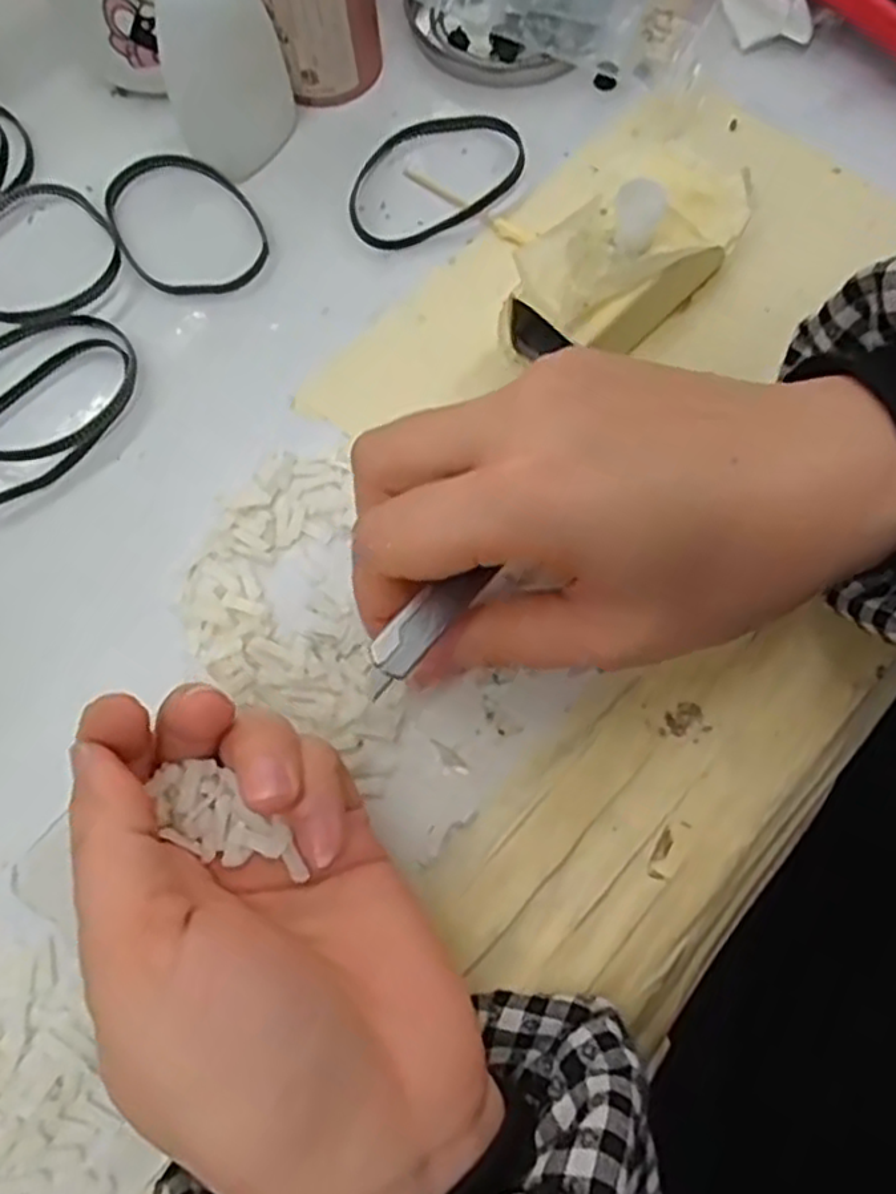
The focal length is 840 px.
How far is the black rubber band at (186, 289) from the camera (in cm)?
30.1
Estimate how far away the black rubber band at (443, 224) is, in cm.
30.7
